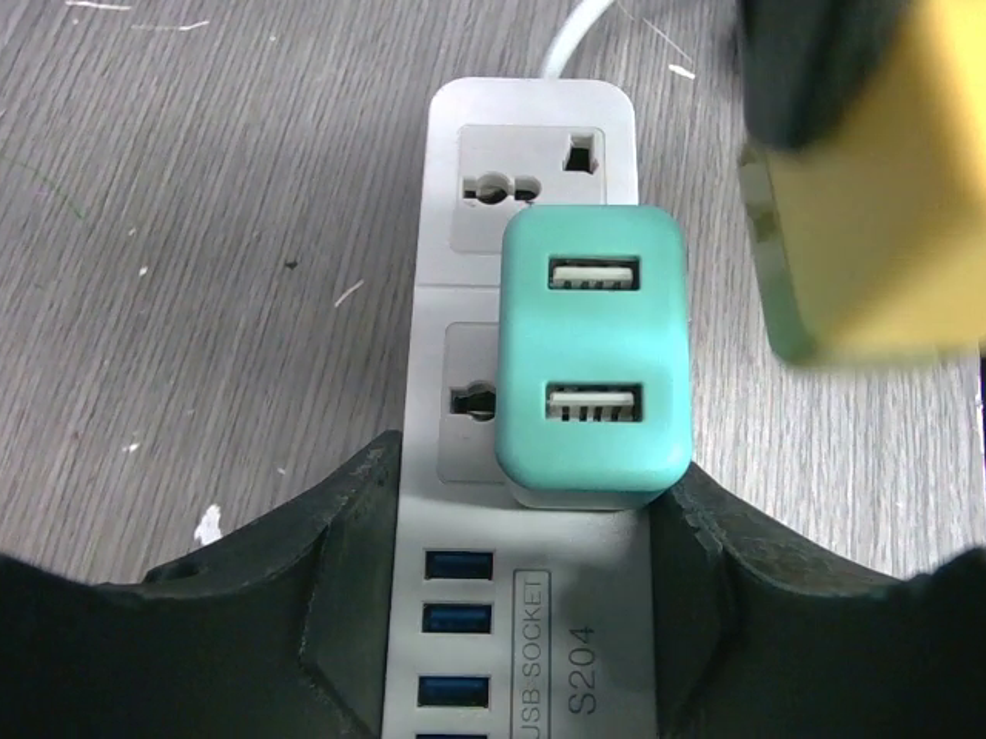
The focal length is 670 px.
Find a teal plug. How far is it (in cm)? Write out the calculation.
Pixel: (592, 381)
Edges: (499, 357), (687, 357)
Apparent span = 687 - 499 = 188 px
Real span: about 2.5 cm
Distance = focal length * real span / apparent span = 670 * 2.5 / 188 = 8.9 cm
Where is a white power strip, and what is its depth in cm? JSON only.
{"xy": [529, 137], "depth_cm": 13.5}
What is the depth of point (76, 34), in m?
0.183
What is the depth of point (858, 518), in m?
0.170
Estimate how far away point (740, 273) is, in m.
0.187
